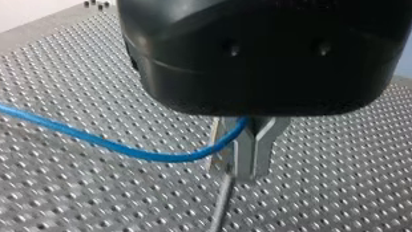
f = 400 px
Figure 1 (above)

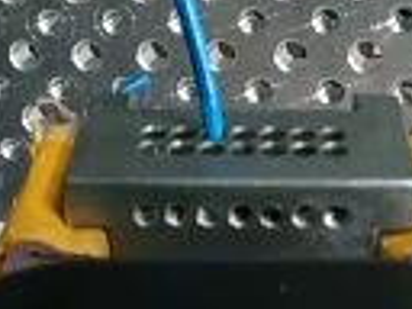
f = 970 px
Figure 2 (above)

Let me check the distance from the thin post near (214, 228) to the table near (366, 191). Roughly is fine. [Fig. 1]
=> 24 centimeters.
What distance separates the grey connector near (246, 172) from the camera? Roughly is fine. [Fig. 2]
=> 12 centimeters.
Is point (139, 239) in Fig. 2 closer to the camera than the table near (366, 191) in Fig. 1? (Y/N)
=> Y.
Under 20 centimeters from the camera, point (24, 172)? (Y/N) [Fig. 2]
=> N.
